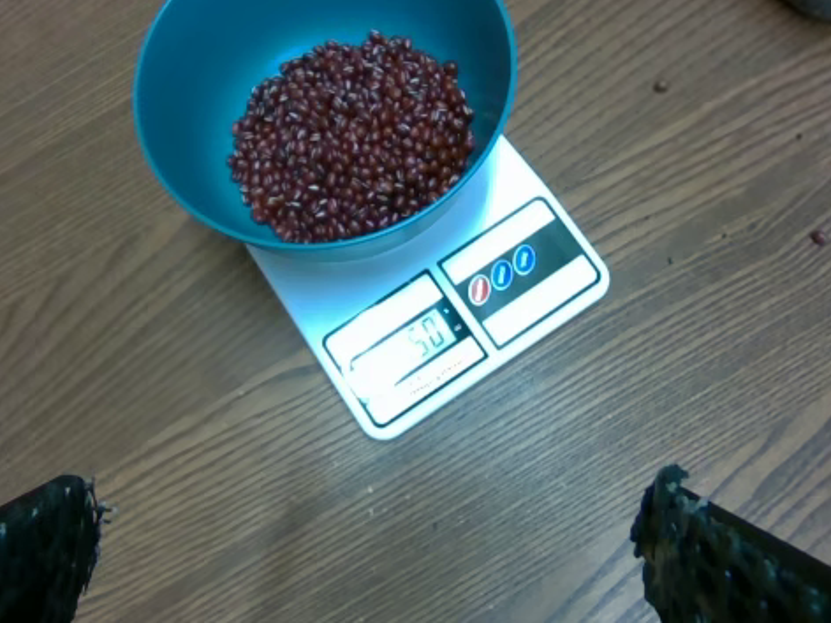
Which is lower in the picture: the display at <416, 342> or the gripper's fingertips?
In the picture, the gripper's fingertips appear lower than the display at <416, 342>.
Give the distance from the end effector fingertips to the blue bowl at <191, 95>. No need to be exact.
Looks like 25 centimeters.
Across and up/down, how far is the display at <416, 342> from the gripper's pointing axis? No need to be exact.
It's 2 centimeters to the right and 7 centimeters down in the gripper's frame.
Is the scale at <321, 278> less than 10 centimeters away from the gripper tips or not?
No
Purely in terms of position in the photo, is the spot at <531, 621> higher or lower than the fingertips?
The spot at <531, 621> is lower in the photo.
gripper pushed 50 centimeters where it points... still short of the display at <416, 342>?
No
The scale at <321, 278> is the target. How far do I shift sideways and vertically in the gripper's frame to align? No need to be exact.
The alignment correction needed for the scale at <321, 278> in gripper coordinates is 3 centimeters to the left and 5 centimeters down.
